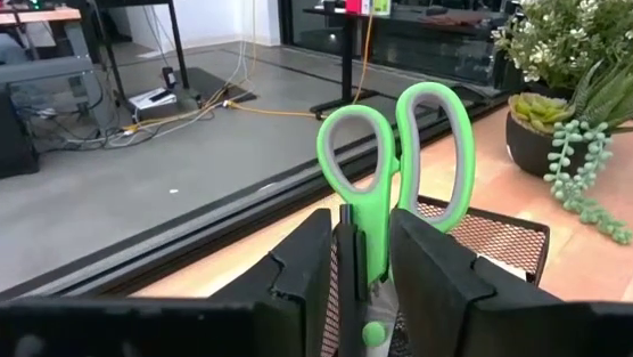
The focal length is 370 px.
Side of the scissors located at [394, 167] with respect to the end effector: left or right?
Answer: Right
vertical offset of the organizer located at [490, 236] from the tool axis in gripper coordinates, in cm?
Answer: 8.9 cm down
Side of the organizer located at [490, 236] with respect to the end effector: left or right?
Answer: Right
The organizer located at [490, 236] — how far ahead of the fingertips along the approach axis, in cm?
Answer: 14.2 cm
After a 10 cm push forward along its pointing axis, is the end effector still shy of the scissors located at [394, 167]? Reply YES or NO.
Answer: NO
